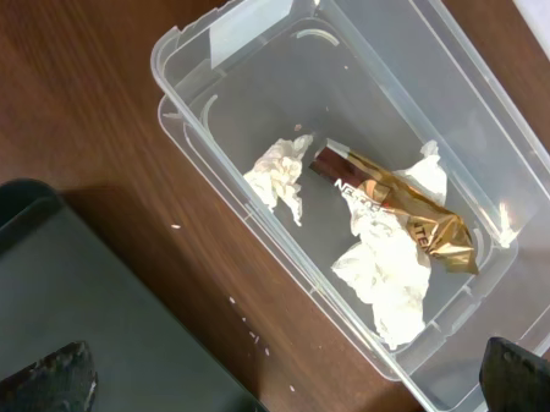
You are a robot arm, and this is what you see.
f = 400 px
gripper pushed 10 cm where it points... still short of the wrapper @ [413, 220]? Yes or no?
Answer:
Yes.
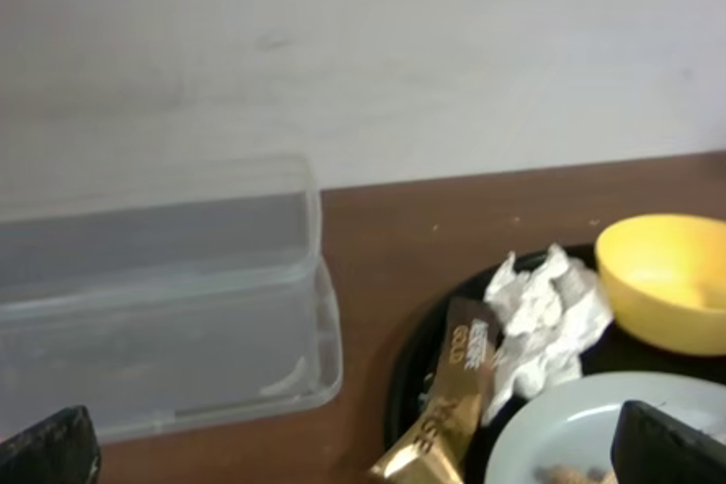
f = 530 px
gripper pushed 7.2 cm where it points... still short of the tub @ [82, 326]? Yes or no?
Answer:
Yes.
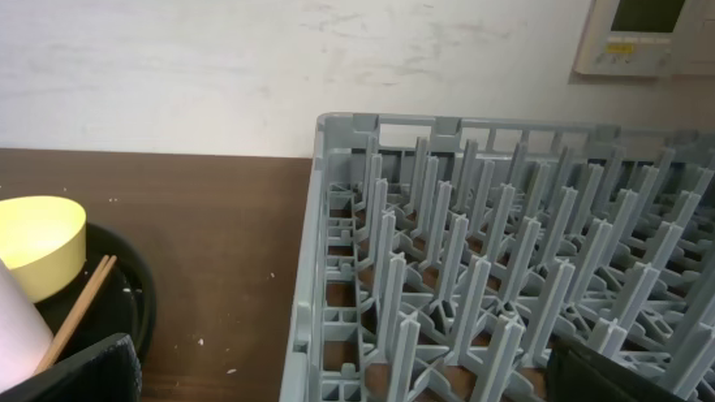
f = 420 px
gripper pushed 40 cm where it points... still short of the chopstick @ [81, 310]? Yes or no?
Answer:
No.
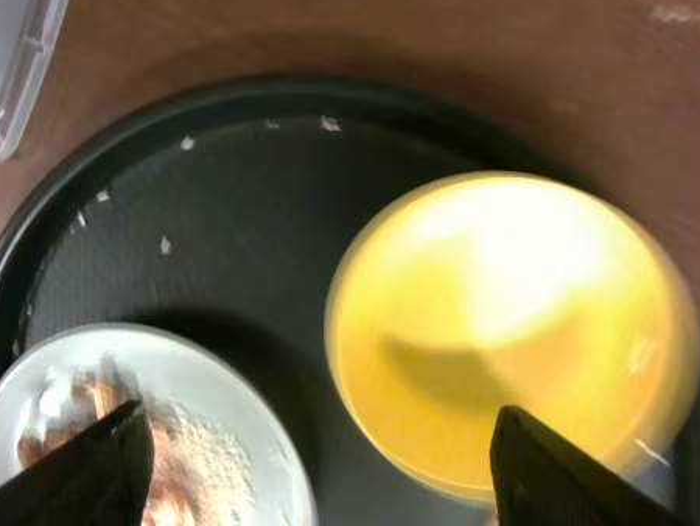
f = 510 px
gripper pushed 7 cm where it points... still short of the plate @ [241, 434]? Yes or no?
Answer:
Yes.
